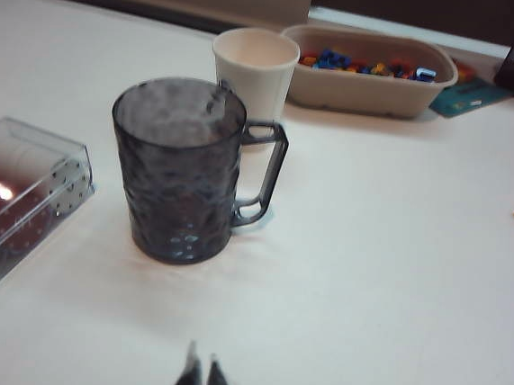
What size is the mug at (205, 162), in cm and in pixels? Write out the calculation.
True size ≈ 11.6 cm
Opposite edges: (192, 78), (219, 251)
Size in the image = √((219 − 192)² + (251 − 78)²) = 175 px
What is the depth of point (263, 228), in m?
0.311
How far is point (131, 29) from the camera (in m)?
0.553
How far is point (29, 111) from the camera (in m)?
0.393
